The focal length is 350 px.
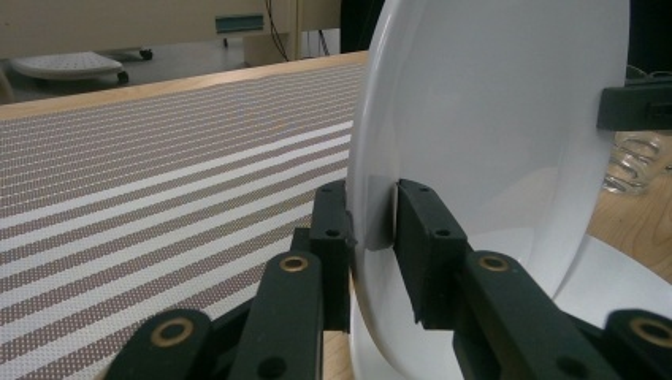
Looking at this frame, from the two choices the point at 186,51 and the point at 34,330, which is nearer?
the point at 34,330

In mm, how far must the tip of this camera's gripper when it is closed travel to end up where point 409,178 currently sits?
22

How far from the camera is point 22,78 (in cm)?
161.8

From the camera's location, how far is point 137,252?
216 millimetres

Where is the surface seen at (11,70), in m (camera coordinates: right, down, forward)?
(-1.559, -0.572, 1.639)

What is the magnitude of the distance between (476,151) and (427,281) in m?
0.10

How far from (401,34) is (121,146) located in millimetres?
302

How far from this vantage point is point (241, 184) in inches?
10.93

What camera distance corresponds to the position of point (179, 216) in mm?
244

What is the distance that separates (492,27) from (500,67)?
0.067 ft

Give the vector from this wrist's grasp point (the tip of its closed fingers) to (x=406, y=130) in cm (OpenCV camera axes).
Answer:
(1.3, -2.7, 0.1)

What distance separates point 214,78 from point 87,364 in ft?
1.18

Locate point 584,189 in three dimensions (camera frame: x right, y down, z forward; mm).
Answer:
(143, 0, 198)

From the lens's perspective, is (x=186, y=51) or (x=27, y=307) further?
(x=186, y=51)

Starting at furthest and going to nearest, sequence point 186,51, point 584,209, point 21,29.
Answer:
point 186,51
point 21,29
point 584,209

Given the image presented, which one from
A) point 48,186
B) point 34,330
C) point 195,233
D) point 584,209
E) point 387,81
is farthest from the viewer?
point 48,186

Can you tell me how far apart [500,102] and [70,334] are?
0.24 m

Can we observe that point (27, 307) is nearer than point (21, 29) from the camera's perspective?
Yes

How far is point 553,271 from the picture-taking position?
19.7 centimetres

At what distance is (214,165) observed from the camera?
294mm

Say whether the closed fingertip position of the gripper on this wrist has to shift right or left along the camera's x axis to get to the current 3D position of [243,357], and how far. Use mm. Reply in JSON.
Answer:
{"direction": "left", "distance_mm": 23}

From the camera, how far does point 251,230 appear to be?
0.788 feet

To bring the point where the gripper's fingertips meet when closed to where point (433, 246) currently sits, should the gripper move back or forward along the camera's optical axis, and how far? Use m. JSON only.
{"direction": "back", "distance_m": 0.040}

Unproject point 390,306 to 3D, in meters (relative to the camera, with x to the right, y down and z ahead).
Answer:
(0.016, 0.036, 0.106)

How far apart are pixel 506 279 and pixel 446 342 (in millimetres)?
85

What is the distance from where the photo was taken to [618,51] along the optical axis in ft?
0.58

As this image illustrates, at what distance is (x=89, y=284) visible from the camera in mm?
195
